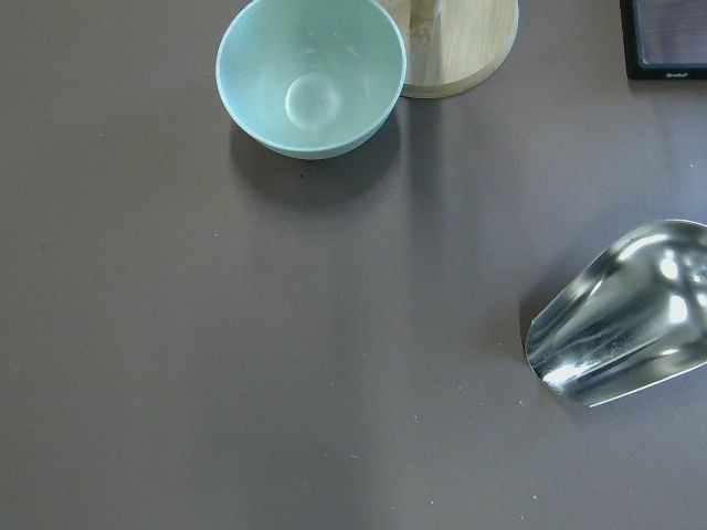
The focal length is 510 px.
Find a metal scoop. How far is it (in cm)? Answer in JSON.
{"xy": [619, 320], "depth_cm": 34.9}
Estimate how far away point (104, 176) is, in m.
0.411
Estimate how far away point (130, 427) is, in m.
0.371
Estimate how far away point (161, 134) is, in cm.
41.6
